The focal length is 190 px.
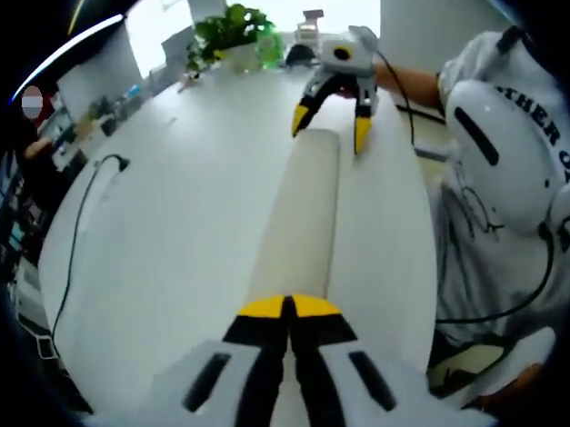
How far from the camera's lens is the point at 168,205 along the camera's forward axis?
0.762 feet

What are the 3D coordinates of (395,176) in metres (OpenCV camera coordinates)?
(0.141, -0.047, 0.213)

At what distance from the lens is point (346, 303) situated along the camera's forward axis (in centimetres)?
14.2

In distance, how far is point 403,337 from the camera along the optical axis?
0.373 ft

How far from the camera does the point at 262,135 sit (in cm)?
29.4

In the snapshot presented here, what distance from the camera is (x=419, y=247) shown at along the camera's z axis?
15.7 centimetres

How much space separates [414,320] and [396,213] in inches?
4.48

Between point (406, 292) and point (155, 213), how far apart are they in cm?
31.8

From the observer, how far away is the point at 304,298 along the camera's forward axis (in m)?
0.098

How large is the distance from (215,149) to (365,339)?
32.6 cm

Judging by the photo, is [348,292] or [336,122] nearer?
[348,292]

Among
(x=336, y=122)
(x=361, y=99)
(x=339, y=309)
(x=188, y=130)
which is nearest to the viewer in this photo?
(x=339, y=309)

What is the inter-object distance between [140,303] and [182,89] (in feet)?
3.086

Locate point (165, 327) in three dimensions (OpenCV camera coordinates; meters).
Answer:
(-0.124, 0.116, 0.140)

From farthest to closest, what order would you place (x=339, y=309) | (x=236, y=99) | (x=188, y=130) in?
1. (x=236, y=99)
2. (x=188, y=130)
3. (x=339, y=309)

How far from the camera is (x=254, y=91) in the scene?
442 mm

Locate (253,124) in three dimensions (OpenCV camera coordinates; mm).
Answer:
(-59, -162, 321)

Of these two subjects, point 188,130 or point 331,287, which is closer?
point 331,287

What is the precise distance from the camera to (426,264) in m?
0.146

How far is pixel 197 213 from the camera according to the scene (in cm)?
21.7

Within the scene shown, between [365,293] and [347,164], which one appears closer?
[365,293]

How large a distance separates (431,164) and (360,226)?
1.567 m

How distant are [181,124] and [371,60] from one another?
0.440 metres
